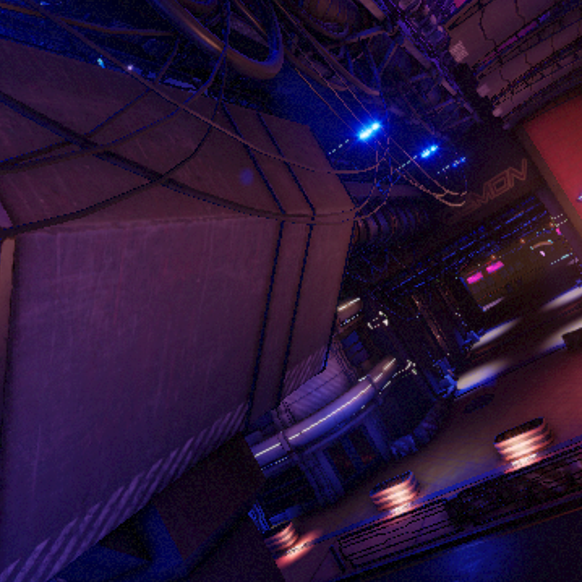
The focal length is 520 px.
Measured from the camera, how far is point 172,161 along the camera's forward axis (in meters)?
8.32

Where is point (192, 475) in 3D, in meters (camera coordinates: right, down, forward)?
(-1.76, 3.39, 10.11)

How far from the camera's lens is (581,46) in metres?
17.3

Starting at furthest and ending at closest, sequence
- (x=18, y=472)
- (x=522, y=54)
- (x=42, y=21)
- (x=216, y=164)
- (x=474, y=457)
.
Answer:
(x=474, y=457) → (x=42, y=21) → (x=522, y=54) → (x=216, y=164) → (x=18, y=472)

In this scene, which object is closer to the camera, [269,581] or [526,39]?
[269,581]

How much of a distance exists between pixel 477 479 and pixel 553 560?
22.6 feet

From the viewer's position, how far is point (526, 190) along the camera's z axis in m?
28.5

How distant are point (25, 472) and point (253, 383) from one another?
5.32 meters

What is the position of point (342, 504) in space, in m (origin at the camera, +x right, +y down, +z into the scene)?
(2.85, 11.04, 27.50)

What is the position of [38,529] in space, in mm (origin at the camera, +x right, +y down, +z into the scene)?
(-3120, 2968, 7135)

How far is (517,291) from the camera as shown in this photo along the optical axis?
6305cm

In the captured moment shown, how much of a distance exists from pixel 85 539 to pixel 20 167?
723 centimetres

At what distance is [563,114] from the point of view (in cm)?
2542

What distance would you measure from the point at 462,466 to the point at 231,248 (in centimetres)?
1841

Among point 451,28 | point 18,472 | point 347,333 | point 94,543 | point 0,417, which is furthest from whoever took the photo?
point 347,333

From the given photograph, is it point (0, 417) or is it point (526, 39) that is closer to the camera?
point (0, 417)

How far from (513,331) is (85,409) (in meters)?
41.6

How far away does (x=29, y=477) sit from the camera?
6.74 meters

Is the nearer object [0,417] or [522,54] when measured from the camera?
[0,417]

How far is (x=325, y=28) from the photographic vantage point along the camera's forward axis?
9106mm

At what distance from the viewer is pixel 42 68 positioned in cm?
706

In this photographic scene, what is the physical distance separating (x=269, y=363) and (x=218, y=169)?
186 inches

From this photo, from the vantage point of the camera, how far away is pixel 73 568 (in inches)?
379
